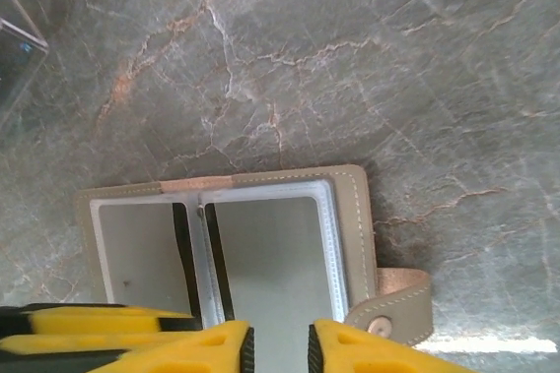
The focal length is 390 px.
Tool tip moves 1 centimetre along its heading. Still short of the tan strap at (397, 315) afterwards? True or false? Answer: true
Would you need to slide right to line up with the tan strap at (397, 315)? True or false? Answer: true
